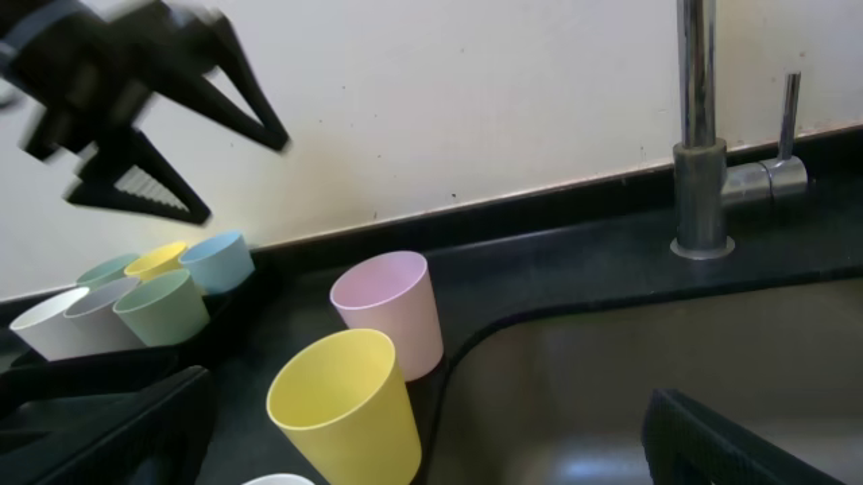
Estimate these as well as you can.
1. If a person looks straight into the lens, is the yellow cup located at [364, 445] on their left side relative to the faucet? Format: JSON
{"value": "no"}
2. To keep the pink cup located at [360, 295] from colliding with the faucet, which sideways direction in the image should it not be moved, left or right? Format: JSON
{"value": "right"}
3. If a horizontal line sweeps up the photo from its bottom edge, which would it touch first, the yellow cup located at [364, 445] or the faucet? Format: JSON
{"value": "the yellow cup"}
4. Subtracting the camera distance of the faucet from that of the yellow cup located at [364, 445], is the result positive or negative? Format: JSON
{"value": "negative"}
